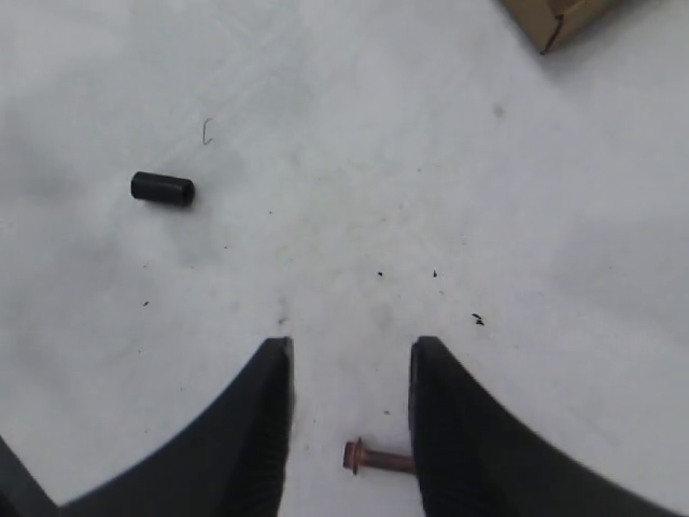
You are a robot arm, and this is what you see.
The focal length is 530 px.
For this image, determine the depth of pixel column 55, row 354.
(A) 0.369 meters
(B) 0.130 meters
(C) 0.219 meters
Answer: (A) 0.369 meters
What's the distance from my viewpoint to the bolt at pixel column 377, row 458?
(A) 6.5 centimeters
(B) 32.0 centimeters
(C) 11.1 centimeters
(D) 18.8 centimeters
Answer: (B) 32.0 centimeters
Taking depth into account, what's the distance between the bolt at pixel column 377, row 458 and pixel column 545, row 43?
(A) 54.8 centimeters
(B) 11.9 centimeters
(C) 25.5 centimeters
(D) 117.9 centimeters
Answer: (C) 25.5 centimeters
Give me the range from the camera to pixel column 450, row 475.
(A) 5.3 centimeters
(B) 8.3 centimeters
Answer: (B) 8.3 centimeters
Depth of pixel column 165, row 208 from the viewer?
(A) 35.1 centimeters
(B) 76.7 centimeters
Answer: (A) 35.1 centimeters
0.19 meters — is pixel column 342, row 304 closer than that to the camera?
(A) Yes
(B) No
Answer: (B) No
